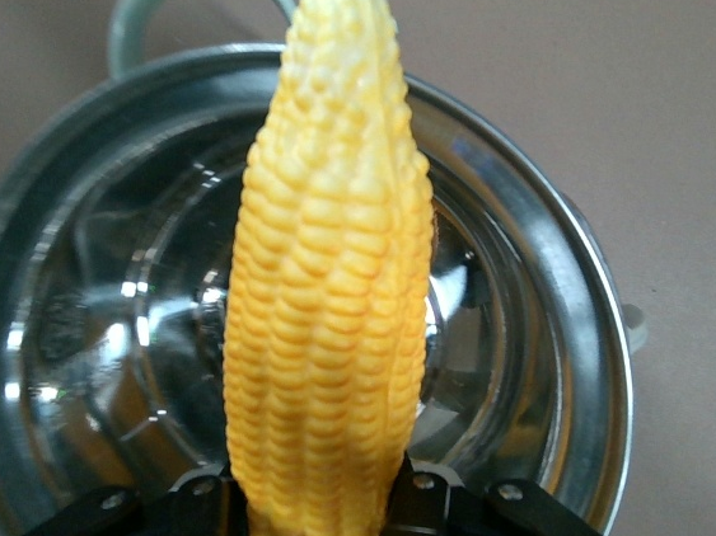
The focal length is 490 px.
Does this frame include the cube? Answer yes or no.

no

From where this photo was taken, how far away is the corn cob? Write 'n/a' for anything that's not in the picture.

0.098 metres

